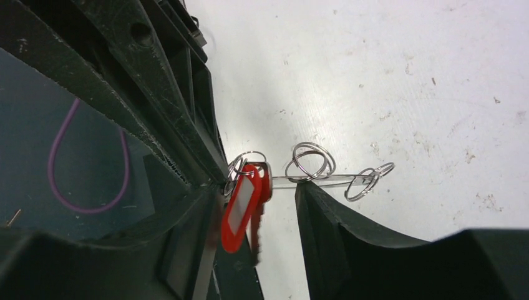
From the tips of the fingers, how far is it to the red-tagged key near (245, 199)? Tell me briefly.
The gap from the gripper tips to the red-tagged key near (245, 199) is around 0.7in.
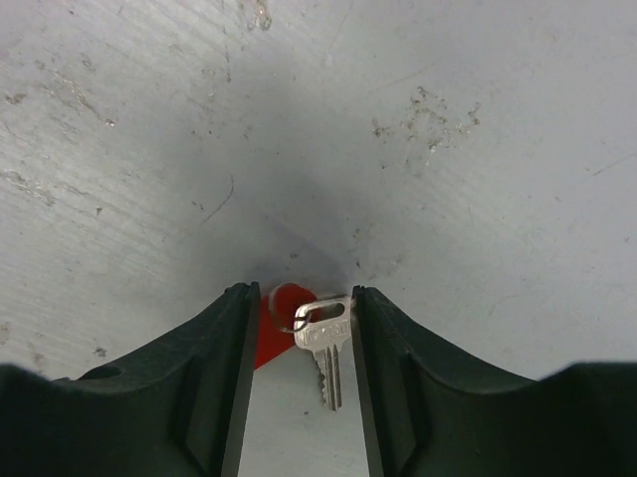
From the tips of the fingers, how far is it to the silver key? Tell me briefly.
The gap from the gripper tips to the silver key is around 0.9in.
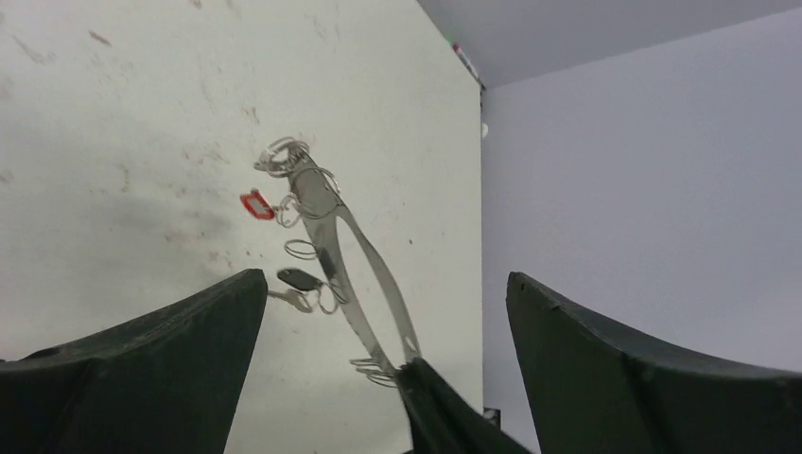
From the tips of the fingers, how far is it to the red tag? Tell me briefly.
The gap from the gripper tips to the red tag is around 10.1in.
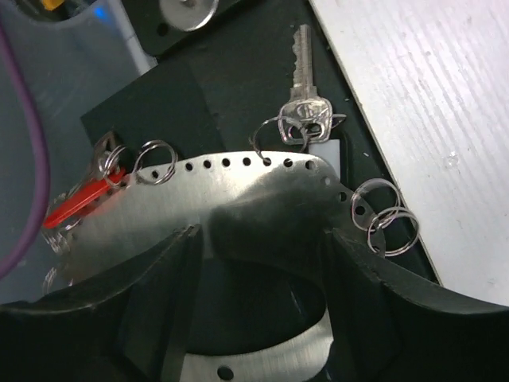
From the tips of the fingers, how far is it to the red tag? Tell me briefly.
The gap from the gripper tips to the red tag is around 3.6in.
